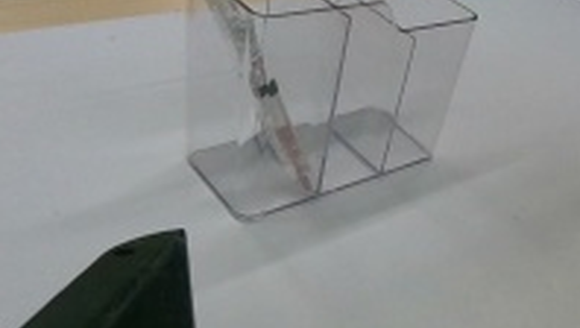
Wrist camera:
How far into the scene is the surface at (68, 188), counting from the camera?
approx. 30.3 cm
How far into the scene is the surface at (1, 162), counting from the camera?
approx. 31.3 cm
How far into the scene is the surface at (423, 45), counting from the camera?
approx. 29.3 cm
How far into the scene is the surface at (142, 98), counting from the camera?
approx. 37.3 cm
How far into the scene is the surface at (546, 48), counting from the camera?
approx. 50.9 cm
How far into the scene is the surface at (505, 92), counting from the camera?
approx. 43.5 cm
